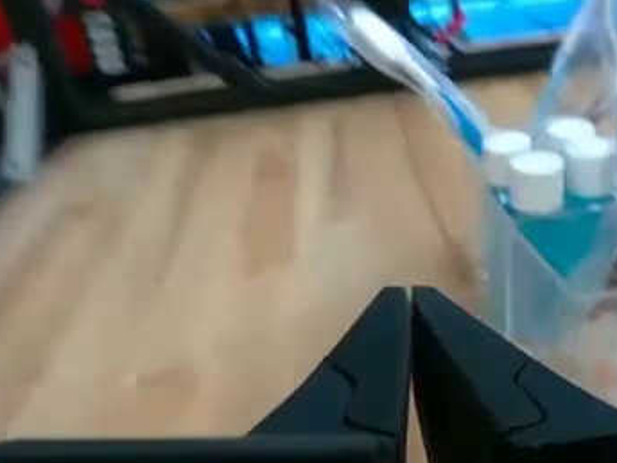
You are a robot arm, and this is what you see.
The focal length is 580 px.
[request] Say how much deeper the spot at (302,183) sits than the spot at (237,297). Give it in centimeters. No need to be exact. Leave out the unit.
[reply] 13
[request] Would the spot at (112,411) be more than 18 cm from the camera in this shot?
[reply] yes
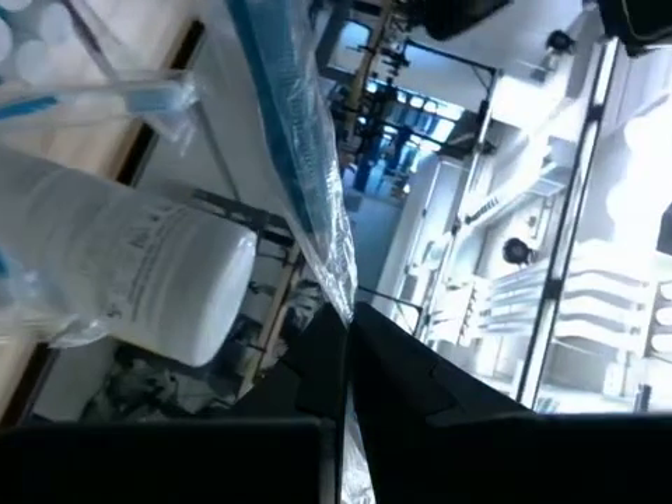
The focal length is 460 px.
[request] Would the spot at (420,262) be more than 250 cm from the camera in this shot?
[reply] yes
